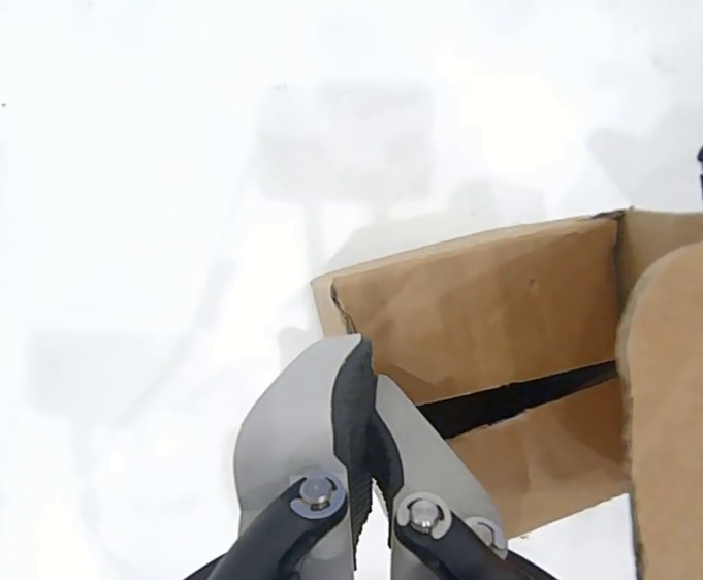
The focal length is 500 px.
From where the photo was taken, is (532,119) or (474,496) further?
(532,119)

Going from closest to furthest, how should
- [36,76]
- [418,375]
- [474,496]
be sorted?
[474,496] → [418,375] → [36,76]

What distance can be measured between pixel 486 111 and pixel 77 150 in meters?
0.160

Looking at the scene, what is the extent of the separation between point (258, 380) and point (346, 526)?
0.433 feet

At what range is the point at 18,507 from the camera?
21.2cm

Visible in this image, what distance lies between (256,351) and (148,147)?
8.9 cm

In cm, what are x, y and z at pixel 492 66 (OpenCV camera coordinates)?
(5.5, -8.6, 20.5)

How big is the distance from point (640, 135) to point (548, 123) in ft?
0.129

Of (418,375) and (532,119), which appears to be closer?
(418,375)

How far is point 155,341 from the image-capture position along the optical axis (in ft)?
0.684

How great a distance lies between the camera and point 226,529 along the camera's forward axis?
21.4 cm

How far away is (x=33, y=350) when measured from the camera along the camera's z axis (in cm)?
20.8

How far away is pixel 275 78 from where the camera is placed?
20.4cm

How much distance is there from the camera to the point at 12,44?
0.201 meters

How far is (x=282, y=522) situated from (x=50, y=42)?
205mm

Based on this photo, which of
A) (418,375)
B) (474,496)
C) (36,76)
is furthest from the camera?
(36,76)

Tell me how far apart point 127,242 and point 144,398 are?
65mm

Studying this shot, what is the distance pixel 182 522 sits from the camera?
8.41 inches

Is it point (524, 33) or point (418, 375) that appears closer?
point (418, 375)

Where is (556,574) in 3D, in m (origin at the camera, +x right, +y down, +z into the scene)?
(0.102, 0.138, 0.218)

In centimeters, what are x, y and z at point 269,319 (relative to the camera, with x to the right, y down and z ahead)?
(-3.4, 1.2, 20.9)

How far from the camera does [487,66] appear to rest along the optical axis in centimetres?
20.5

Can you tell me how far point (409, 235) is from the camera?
20.8cm
